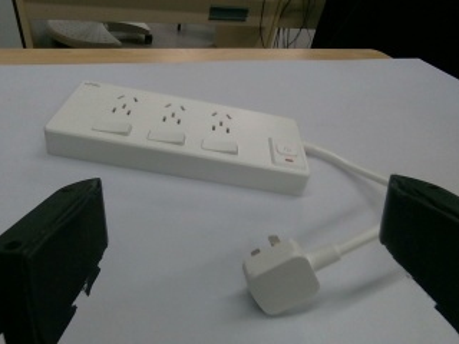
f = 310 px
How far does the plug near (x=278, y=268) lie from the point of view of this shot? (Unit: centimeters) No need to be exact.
17
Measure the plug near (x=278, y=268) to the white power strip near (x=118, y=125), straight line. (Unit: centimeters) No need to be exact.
17
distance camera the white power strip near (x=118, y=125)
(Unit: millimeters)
252
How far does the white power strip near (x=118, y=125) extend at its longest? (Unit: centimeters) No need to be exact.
21
